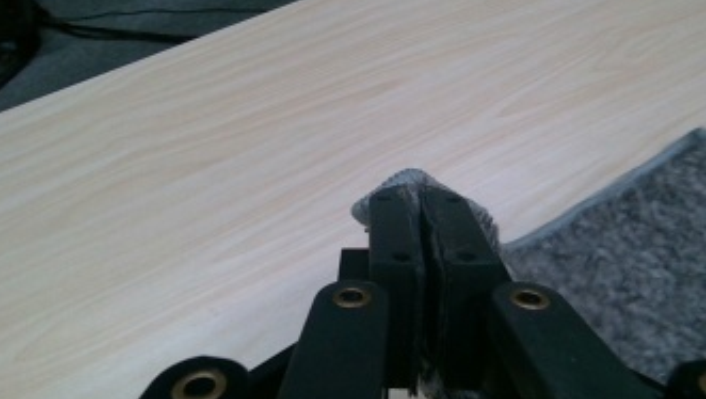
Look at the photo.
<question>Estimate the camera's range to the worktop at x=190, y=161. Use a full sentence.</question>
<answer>The worktop at x=190, y=161 sits 28.0cm from the camera.</answer>
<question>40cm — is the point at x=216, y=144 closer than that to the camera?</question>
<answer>Yes.</answer>
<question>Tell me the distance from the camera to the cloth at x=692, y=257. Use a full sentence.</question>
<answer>From where the picture was taken, the cloth at x=692, y=257 is about 20.9cm away.</answer>
